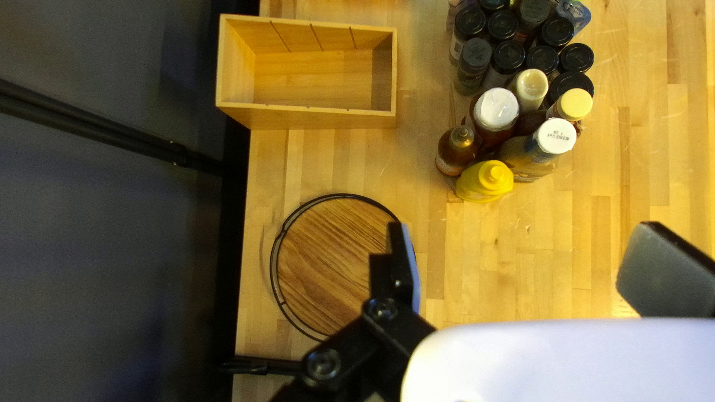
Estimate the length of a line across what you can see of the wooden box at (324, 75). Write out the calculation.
True size ~ 29.0 cm
Edges: (217, 70), (395, 79)
Size in pixels = sqrt((395 - 217)**2 + (79 - 70)**2) = 178 px
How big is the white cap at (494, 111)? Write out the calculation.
True size ~ 5.8 cm
Edges: (481, 125), (512, 93)
Size in pixels = sqrt((512 - 481)**2 + (125 - 93)**2) = 45 px
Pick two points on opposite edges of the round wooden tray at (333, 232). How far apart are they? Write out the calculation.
True size ~ 24.1 cm
Edges: (297, 327), (352, 194)
Size in pixels = sqrt((352 - 297)**2 + (327 - 194)**2) = 144 px
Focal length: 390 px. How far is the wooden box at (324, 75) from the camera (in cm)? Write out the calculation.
Depth = focal length * true size / size in pixels = 390 * 29.0 / 178 = 63.5 cm
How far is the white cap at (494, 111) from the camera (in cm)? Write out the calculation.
Depth = focal length * true size / size in pixels = 390 * 5.8 / 45 = 50.3 cm
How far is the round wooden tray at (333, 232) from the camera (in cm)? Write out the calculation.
Depth = focal length * true size / size in pixels = 390 * 24.1 / 144 = 65.3 cm
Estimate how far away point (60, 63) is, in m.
0.526
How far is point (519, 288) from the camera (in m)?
0.628
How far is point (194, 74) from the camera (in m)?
0.811
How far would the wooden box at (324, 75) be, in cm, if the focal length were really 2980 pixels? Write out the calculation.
Depth = focal length * true size / size in pixels = 2980 * 29.0 / 178 = 485.5 cm
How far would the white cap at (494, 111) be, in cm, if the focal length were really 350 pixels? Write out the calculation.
Depth = focal length * true size / size in pixels = 350 * 5.8 / 45 = 45.1 cm
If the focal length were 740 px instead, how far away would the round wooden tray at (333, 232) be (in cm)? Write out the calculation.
Depth = focal length * true size / size in pixels = 740 * 24.1 / 144 = 123.8 cm
